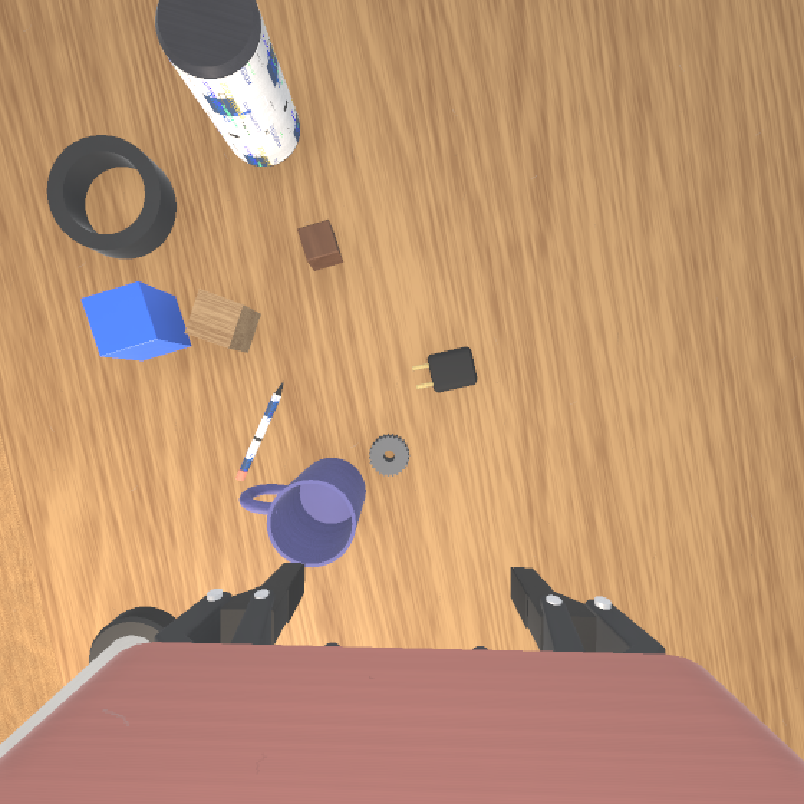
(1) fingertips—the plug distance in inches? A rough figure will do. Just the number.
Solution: 9
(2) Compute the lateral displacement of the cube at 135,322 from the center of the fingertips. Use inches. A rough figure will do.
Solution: left by 9
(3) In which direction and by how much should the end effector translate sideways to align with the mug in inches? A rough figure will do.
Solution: left by 4
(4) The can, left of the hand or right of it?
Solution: left
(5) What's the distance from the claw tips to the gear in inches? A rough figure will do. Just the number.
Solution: 8
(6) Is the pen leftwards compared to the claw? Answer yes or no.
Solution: Yes.
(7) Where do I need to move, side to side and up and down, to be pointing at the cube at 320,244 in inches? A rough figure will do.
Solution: left by 3 / up by 8
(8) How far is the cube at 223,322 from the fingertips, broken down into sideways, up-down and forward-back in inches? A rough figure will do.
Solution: left by 7 / up by 5 / forward by 7
